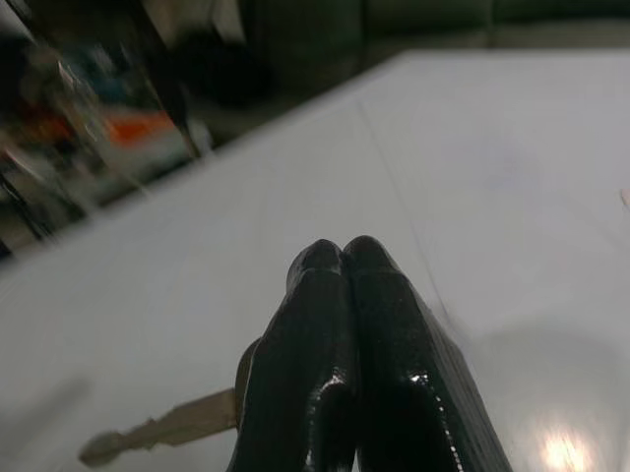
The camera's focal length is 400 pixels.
[request] Is it more than 0.1 m from the camera to the spot at pixel x=322, y=318? Yes or no?
[reply] No
[request] Find the depth of the spot at pixel x=566, y=378. (Unit: m) Leave out the unit.
[reply] 0.169
[request] Next: the spot at pixel x=480, y=211 or the spot at pixel x=392, y=319, which is closer to the camera?
[reply] spot at pixel x=392, y=319
[request] Depth reading at the spot at pixel x=347, y=294? (Unit: m) Leave out the unit.
[reply] 0.072
[request] Say which is nearer to the lens: the spot at pixel x=419, y=213 or the spot at pixel x=262, y=175.
[reply] spot at pixel x=419, y=213
